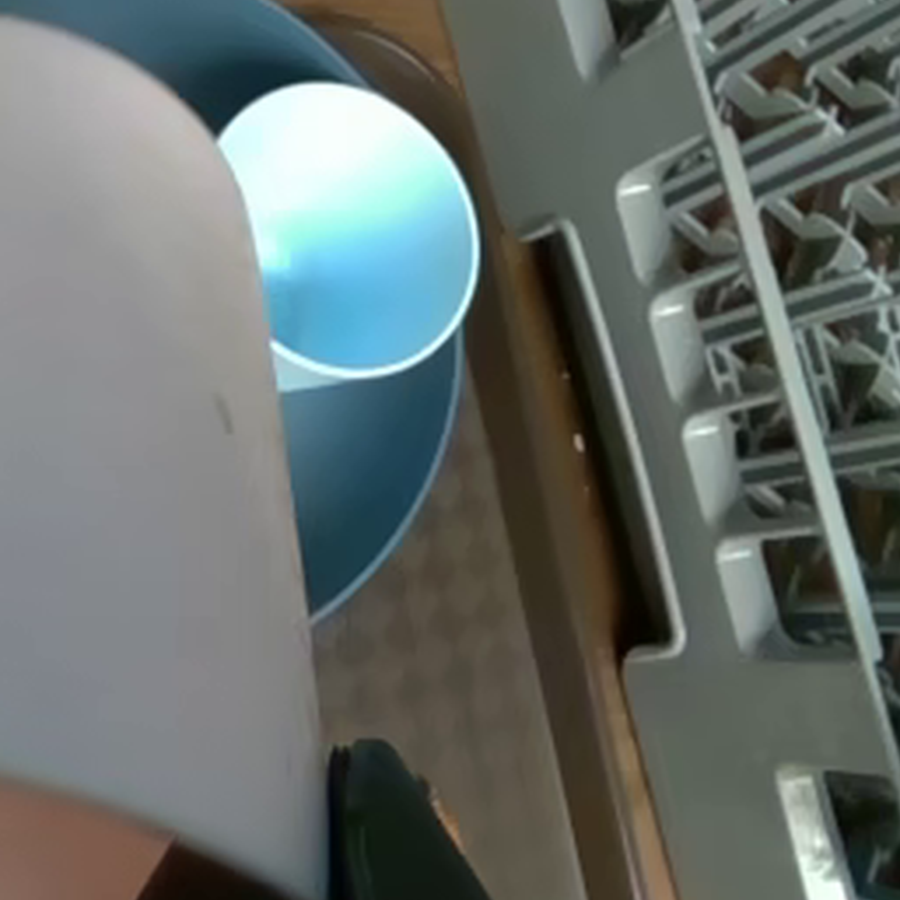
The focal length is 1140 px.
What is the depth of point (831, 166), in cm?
44.2
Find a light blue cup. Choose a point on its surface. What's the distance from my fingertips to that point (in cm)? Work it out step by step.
Where the fingertips would meet: pixel (287, 797), depth ≈ 9.5 cm
Light blue cup: pixel (355, 197), depth ≈ 31.0 cm
Forward = object depth - fingertip depth = 31.0 - 9.5 = 21.5 cm
Right of the fingertips ≈ 1.6 cm
Down from the fingertips ≈ -8.7 cm
Straight-line distance = √(forward² + right² + down²) = √(21.5² + 1.6² + (-8.7)²) = 23.2 cm
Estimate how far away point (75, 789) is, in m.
0.07
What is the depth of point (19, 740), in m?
0.07
